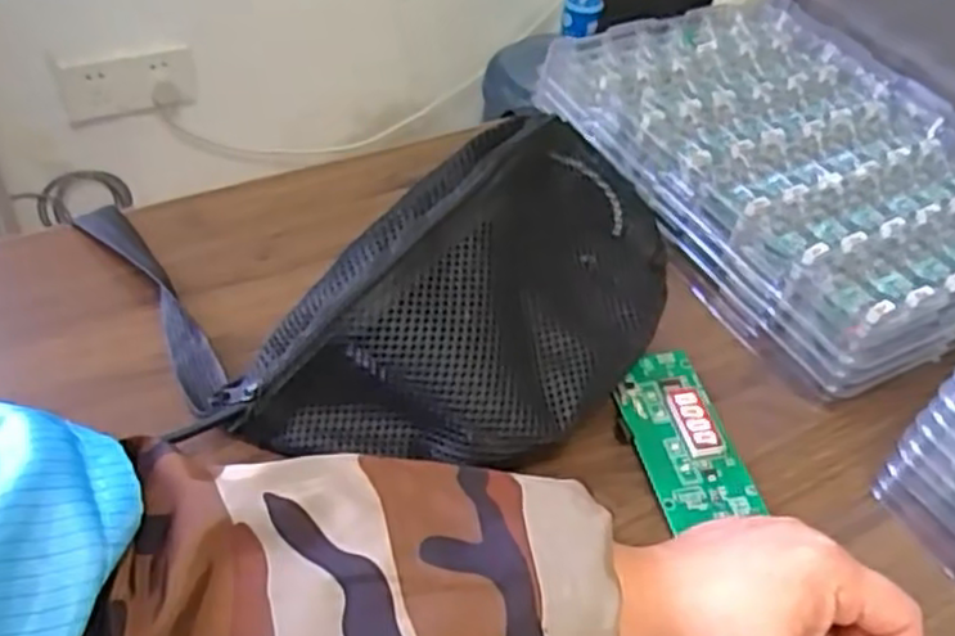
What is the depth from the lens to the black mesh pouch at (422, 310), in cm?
43.5
